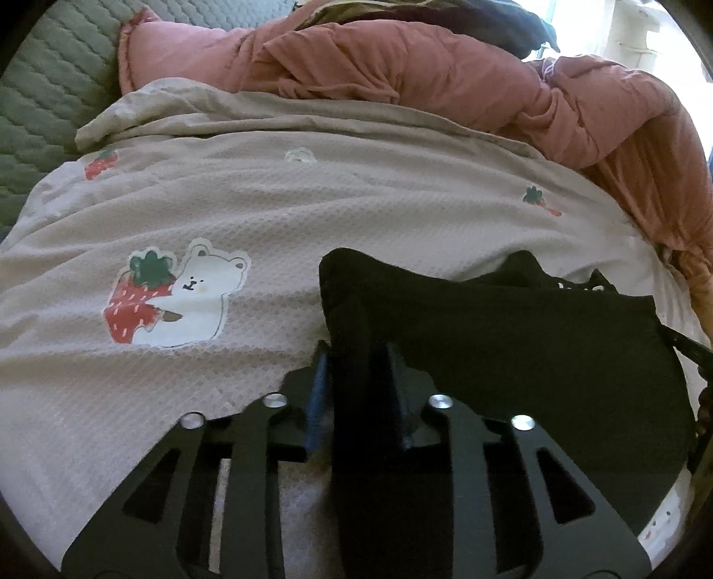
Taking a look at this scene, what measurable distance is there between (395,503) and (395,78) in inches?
16.32

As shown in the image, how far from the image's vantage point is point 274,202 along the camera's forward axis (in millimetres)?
198

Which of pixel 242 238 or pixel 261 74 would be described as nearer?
pixel 242 238

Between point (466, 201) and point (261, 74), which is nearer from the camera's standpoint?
point (466, 201)

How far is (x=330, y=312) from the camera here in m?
0.121

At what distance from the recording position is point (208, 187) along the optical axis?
19.3 centimetres

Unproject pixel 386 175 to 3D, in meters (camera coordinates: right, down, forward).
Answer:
(0.030, -0.108, 0.257)

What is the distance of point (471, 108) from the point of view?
31.9cm

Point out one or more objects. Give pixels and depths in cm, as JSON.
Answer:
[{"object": "crumpled pink quilt", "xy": [423, 75], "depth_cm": 28.9}, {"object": "white bear", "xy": [200, 298], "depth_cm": 13.7}, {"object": "beige bedspread", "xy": [312, 214], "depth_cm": 18.8}]

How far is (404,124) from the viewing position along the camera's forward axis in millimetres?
322

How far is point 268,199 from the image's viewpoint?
0.199 metres

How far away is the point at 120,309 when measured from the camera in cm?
11.7

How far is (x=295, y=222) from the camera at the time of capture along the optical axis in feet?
0.598

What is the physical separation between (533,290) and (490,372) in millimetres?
80

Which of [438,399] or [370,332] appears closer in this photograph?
[438,399]

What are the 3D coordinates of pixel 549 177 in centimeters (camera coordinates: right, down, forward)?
(31.7, -17.7, 34.4)

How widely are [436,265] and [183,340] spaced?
16.3 cm

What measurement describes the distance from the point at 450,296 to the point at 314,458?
10.4 cm
